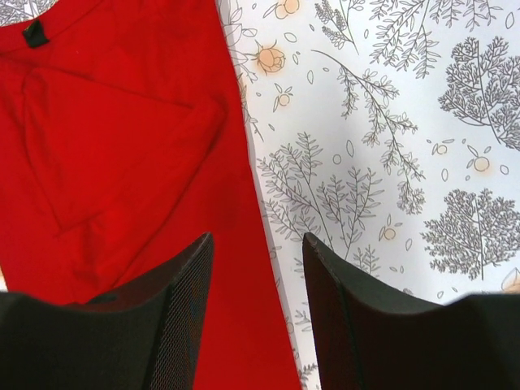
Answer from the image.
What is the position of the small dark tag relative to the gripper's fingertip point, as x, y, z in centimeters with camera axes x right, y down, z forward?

[-17.5, -14.6, 9.8]

